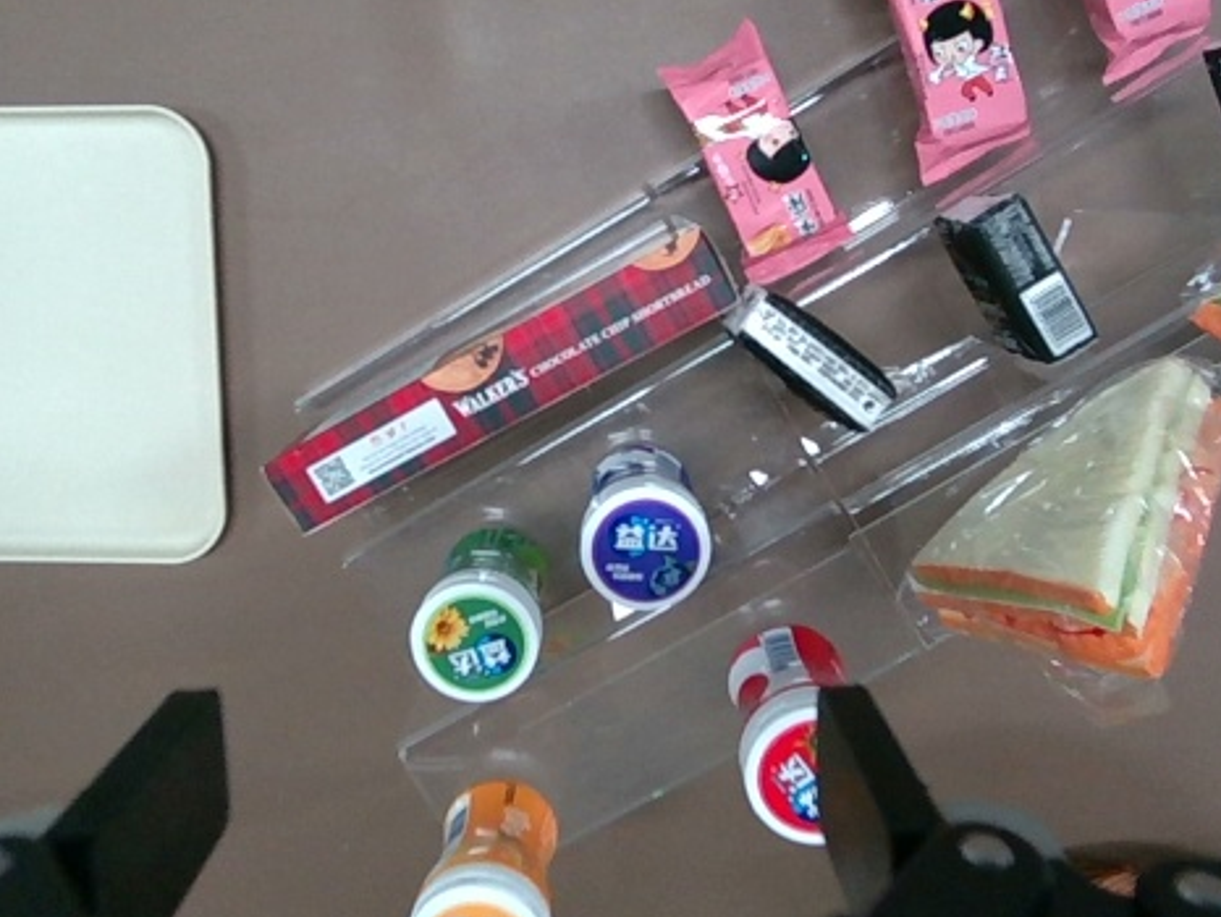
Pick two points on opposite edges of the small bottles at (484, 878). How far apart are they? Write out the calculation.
Real span: about 4.7 cm
Edge pixels: (428, 876), (548, 881)
Span in the image = sqrt((548 - 428)^2 + (881 - 876)^2) = 120 px
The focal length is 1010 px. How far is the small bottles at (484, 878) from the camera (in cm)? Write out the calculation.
Distance from the camera = focal length * real span / span in the image = 1010 * 4.7 / 120 = 39.6 cm
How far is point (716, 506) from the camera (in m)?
0.583
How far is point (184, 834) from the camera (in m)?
0.125
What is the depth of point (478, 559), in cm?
46.1
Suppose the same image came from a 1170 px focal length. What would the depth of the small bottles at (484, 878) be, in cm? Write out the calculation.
Distance from the camera = focal length * real span / span in the image = 1170 * 4.7 / 120 = 45.8 cm
